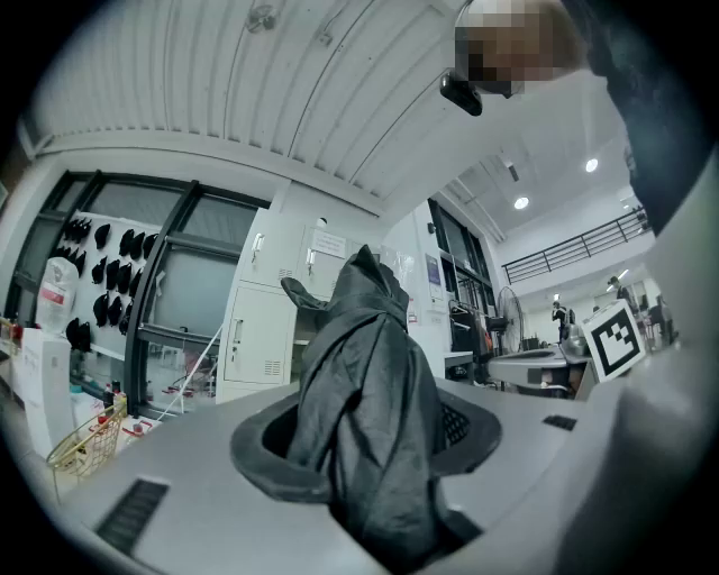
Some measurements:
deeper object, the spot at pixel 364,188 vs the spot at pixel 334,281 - The spot at pixel 364,188.
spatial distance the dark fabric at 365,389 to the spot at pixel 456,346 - 2.63 m.
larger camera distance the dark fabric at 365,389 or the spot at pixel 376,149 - The spot at pixel 376,149.
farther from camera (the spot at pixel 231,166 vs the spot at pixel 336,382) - The spot at pixel 231,166.
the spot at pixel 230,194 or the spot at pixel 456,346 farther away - The spot at pixel 456,346.
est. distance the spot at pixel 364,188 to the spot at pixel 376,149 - 0.52 m.
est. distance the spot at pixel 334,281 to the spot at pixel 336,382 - 0.90 m.
